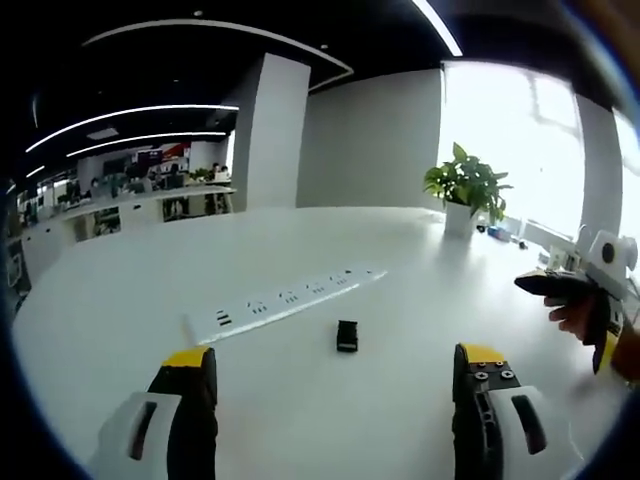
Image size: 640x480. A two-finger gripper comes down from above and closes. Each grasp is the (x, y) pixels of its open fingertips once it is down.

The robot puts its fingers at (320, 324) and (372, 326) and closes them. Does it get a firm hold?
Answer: Yes

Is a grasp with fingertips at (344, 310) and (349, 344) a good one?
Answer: No

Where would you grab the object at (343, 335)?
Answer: [[325, 335], [367, 338]]

